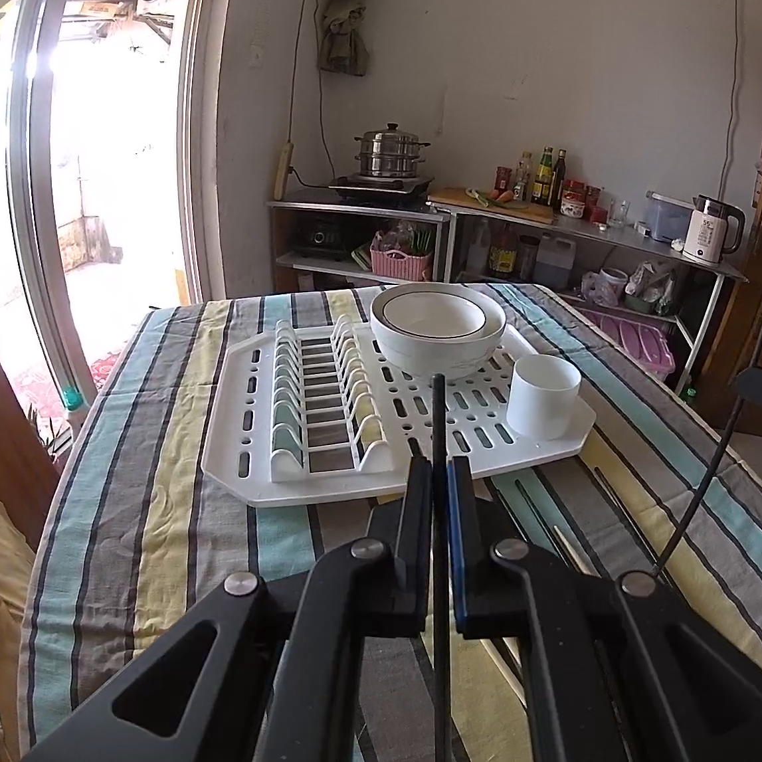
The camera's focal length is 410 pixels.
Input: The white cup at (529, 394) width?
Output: Roughly 6.3 cm
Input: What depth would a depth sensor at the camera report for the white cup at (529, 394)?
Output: Roughly 38.2 cm
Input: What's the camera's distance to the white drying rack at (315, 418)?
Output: Roughly 40.1 cm
